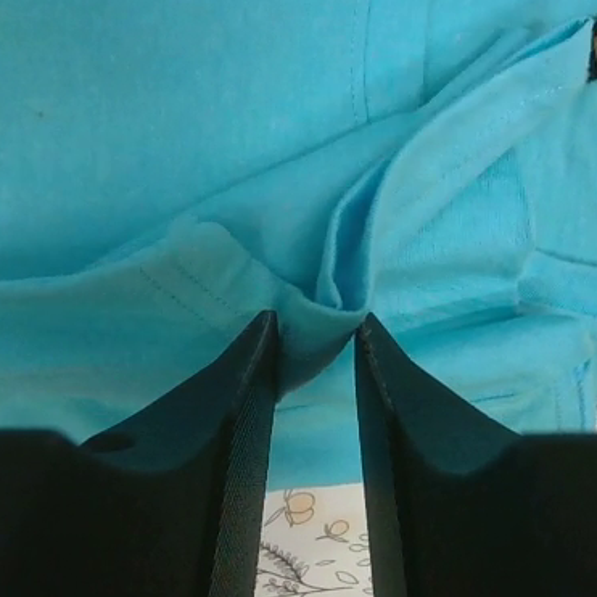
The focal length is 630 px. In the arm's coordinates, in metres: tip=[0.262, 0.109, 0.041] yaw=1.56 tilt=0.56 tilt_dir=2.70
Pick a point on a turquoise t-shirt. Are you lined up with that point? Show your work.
Turquoise t-shirt: at (139, 100)
Spot straight below the gripper: (306, 310)
Gap right in the picture ≈ -0.036 m
Gap up in the picture ≈ 0.050 m
Picture right, in the arm's axes = (cos(yaw), sin(yaw)) = (cos(1.56), sin(1.56)) = (0.011, 1.000)
Picture up, in the arm's axes = (-sin(yaw), cos(yaw)) = (-1.000, 0.011)
Move = gap right × picture right + gap up × picture up = -0.036 × (0.011, 1.000) + 0.050 × (-1.000, 0.011) = (-0.050, -0.035) m
New position = tip + move = (0.262, 0.109) + (-0.050, -0.035) = (0.212, 0.074) m
Length of the move = √((-0.050)² + (-0.035)²) = 0.061 m
Lined up (within 0.02 m)? 0.061 ≥ 0.02, so no
